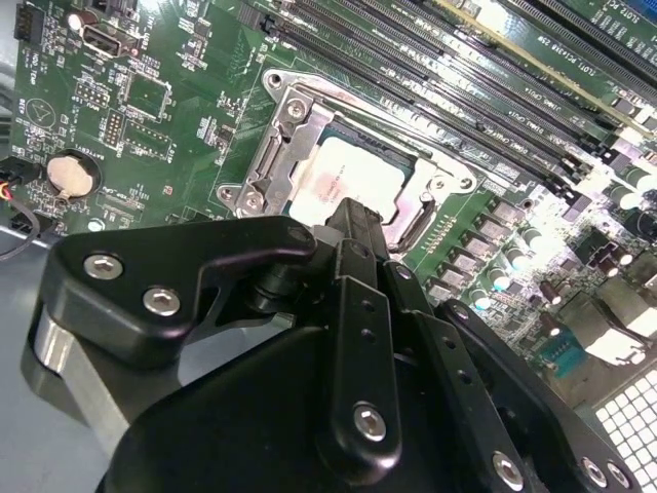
1. Is the camera closer to the surface at (209, 108) than to the surface at (574, 442)? Yes or no?
no
2. Calculate the distance from the surface at (441, 87) to the surface at (393, 120).
0.9 inches
3. Need depth of the surface at (393, 120) from the camera.
6.7 inches
4. what is distance of the surface at (195, 112) to the camera
6.8 inches
5. What distance is there between the surface at (652, 100) and the surface at (209, 108)?
7.1 inches
